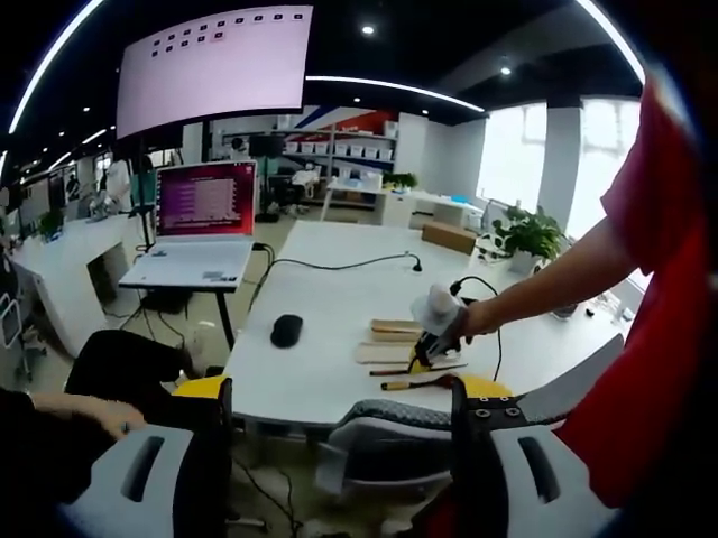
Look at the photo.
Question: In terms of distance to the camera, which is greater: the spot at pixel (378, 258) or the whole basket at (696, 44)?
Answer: Not found

Question: Give the pixel coordinates of a utensil.
Answer: (411, 385)

Question: How far into the scene is the table at (337, 291), counting from the camera (millimeters)? Write numbers in words.
Answer: Six hundred ninety-three millimetres

Question: Need the closer of the spot at pixel (546, 189) and the spot at pixel (166, 265) to the camera.
Answer: The spot at pixel (166, 265)

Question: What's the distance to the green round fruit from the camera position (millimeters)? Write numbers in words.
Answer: Can't see any green round fruit

Question: distance from camera to the spot at pixel (245, 293) (millimeters)? Write numbers in words.
Answer: One thousand eight hundred sixty-three millimetres

Question: Locate a laptop with one point.
Answer: (203, 224)

